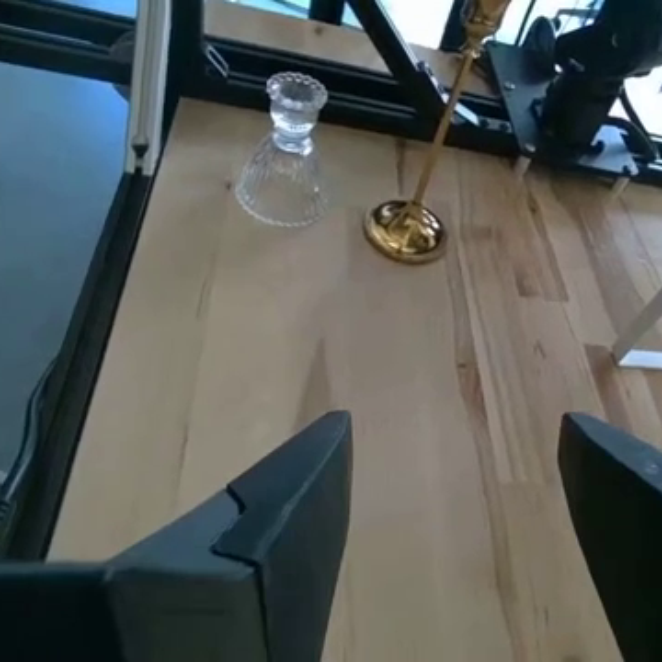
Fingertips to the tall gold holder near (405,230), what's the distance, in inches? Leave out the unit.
13.9

